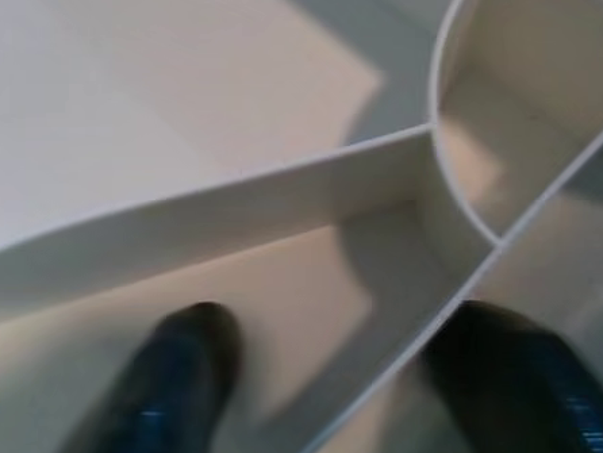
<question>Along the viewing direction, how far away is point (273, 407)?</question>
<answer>10.1 cm</answer>
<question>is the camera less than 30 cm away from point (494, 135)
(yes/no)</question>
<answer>yes</answer>
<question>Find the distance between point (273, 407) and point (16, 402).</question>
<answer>5.4 cm</answer>
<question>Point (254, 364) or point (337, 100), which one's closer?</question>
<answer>point (254, 364)</answer>
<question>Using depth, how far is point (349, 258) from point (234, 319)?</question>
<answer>2.7 cm</answer>
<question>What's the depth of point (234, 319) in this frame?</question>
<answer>10.3 cm</answer>
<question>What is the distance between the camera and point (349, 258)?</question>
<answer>11.4 cm</answer>
